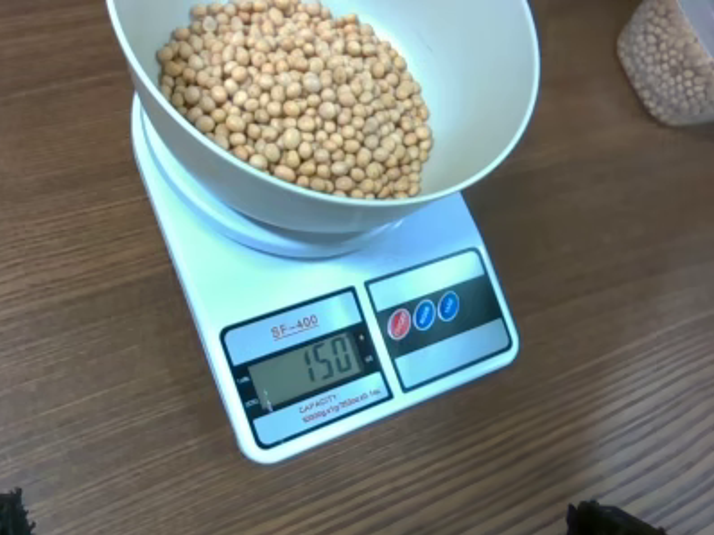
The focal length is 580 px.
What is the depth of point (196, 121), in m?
0.24
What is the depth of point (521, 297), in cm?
32.3
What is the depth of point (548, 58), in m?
0.38
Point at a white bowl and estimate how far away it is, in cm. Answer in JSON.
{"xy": [465, 43], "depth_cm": 26.3}
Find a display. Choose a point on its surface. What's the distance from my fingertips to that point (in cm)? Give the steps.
Where the fingertips would meet: pixel (307, 531), depth ≈ 9.5 cm
Display: pixel (322, 361), depth ≈ 26.3 cm
Ahead = object depth - fingertip depth = 26.3 - 9.5 = 16.8 cm
Right of the fingertips ≈ 0.5 cm
Down from the fingertips ≈ -1.7 cm
Total distance = sqrt(ahead^2 + right^2 + down^2) = sqrt(16.8^2 + 0.5^2 + (-1.7)^2) = 16.9 cm
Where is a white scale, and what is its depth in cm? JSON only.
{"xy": [354, 322], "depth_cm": 27.1}
